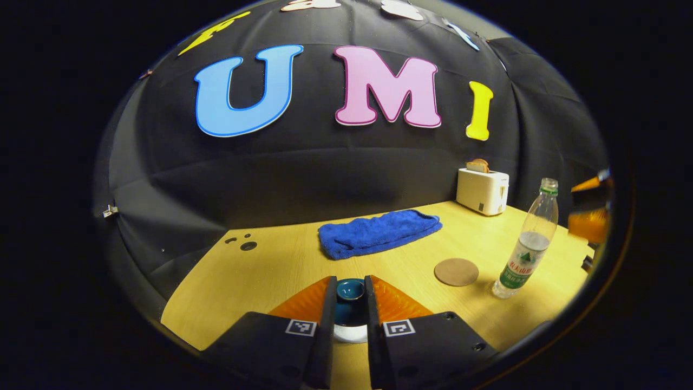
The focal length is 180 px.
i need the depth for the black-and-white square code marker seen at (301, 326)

6.1 cm

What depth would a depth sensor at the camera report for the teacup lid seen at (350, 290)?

12.1 cm

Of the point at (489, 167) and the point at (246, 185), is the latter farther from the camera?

No

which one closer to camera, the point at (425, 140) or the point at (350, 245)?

The point at (350, 245)

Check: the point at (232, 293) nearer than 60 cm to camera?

Yes

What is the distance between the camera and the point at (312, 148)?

43.3 cm

